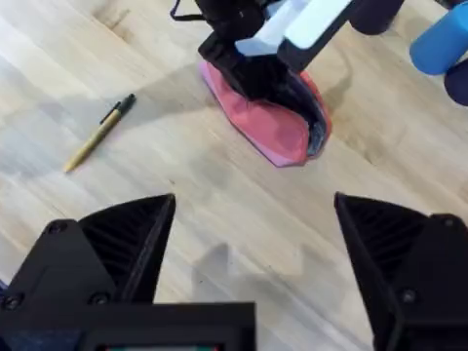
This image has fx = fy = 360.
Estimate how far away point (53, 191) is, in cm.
49.8
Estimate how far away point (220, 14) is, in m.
0.348
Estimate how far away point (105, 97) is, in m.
0.532
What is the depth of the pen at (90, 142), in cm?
51.4
